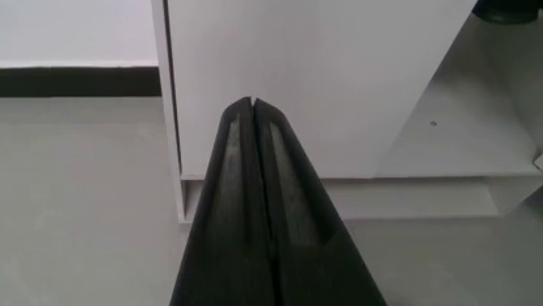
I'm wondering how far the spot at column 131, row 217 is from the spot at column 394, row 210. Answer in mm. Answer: 344
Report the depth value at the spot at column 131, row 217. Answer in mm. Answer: 529
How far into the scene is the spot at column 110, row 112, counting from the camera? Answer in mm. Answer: 601
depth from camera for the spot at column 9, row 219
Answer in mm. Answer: 500
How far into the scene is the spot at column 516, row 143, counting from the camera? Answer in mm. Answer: 512
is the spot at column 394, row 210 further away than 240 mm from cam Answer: Yes.
